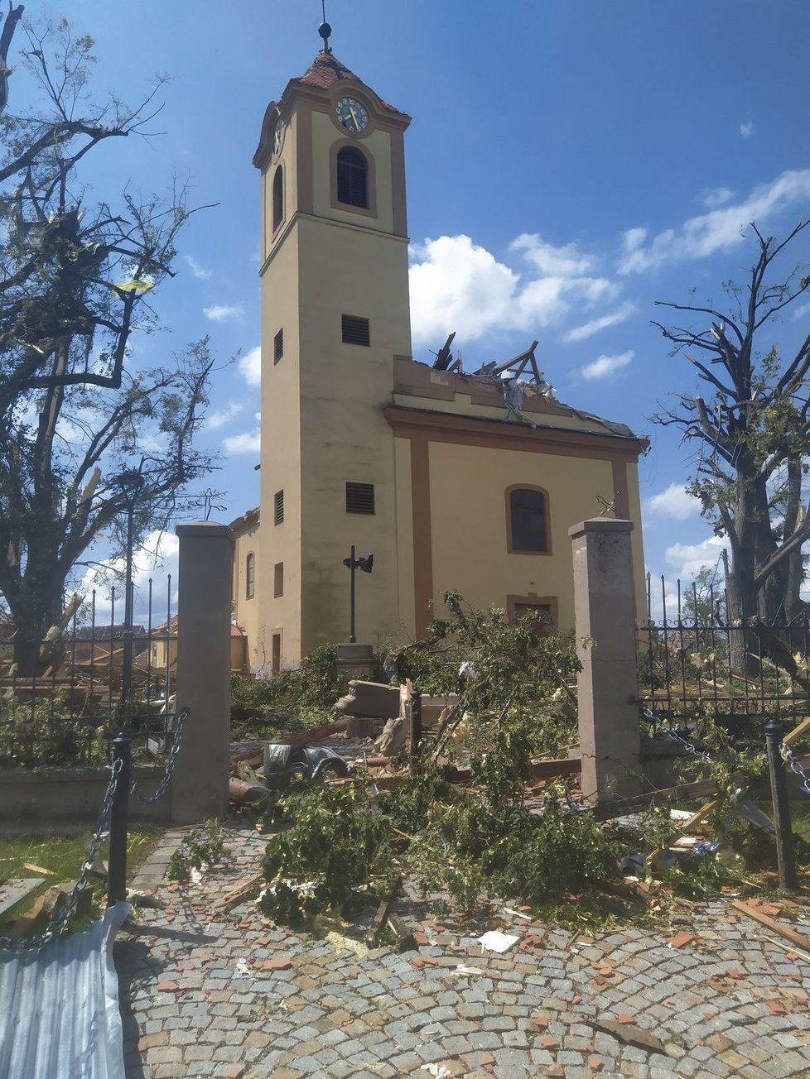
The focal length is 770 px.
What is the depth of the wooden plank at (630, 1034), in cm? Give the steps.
Edges: (585, 1021), (664, 1047)
Physical size ≈ 37.0 cm
Apparent size = √((664 − 585)² + (1047 − 1021)²) = 83 px
Depth = focal length × physical size ÷ apparent size = 770 × 37.0 ÷ 83 = 343.3 cm
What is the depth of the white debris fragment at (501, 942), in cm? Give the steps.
Edges: (480, 936), (514, 946)
Physical size ≈ 20.9 cm
Apparent size = √((514 − 480)² + (946 − 936)²) = 35 px
Depth = focal length × physical size ÷ apparent size = 770 × 20.9 ÷ 35 = 459.8 cm
